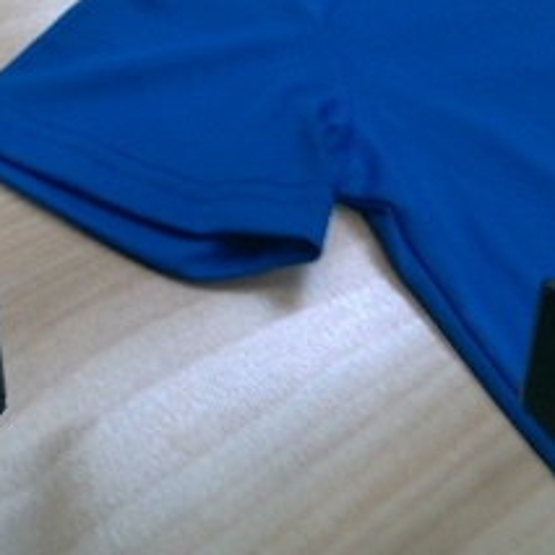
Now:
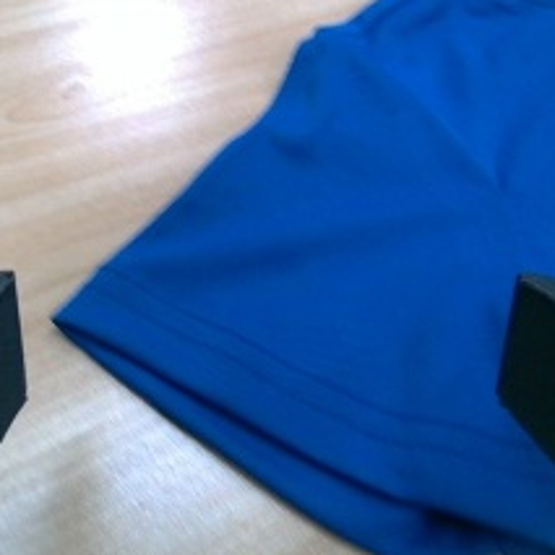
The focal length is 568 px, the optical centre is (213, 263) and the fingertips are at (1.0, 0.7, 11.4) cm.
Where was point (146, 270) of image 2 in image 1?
[11, 92]
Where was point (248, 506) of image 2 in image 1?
[83, 254]
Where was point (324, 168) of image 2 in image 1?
[172, 14]
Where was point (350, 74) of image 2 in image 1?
out of view
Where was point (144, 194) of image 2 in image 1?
[15, 41]
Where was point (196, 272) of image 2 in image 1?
[55, 92]
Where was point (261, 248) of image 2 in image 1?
[112, 73]
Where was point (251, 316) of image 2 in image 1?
[99, 122]
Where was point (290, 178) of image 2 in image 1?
[141, 22]
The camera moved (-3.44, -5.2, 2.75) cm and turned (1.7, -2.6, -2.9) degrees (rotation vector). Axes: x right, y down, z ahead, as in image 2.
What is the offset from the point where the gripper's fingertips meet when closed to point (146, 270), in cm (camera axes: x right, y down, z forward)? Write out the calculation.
Same point in image 1: (11, 92)
Lens distortion: small
With the camera's turn undone = (11, 92) rotated by (-1.7, 2.6, 2.9) degrees = (49, 103)
Shift in y = 103 − 270 = -167 px
Pixels from centre = 103 − 263 = -160 px
Depth = (focal length × move down − pixels from centre × move ahead) ÷ shift = (568 × (-5.2) − (-160) × 2.75) ÷ (-167) = (-2953.6 − (-440)) ÷ (-167) = -2513.6 ÷ (-167) = 15.1 cm
Right of the camera = (x − centre x) × depth ÷ focal length = (146 − 213) × 15.1 ÷ 568 = -1.8 cm
Down from the camera = (y − centre y) × depth ÷ focal length = (270 − 263) × 15.1 ÷ 568 = 0.2 cm
Offset = (right, down, depth) − fingertips = (-1.8, 0.2, 15.1) − (1.0, 0.7, 11.4) = (-2.8, -0.5, 3.7) cm
Would closing now pinch that exact spot? no
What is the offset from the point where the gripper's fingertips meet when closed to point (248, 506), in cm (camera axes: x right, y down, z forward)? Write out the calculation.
Same point in image 1: (83, 254)
Lens distortion: small
With the camera's turn undone = (83, 254) rotated by (-1.7, 2.6, 2.9) degrees = (110, 265)
Shift in y = 265 − 506 = -241 px
Pixels from centre = 265 − 263 = 2 px
Depth = (focal length × move down − pixels from centre × move ahead) ÷ shift = (568 × (-5.2) − 2 × 2.75) ÷ (-241) = (-2953.6 − 5.5) ÷ (-241) = -2959.1 ÷ (-241) = 12.3 cm
Right of the camera = (x − centre x) × depth ÷ focal length = (248 − 213) × 12.3 ÷ 568 = 0.8 cm
Down from the camera = (y − centre y) × depth ÷ focal length = (506 − 263) × 12.3 ÷ 568 = 5.3 cm
Offset = (right, down, depth) − fingertips = (0.8, 5.3, 12.3) − (1.0, 0.7, 11.4) = (-0.2, 4.6, 0.9) cm
Would closing now pinch that exact spot? no
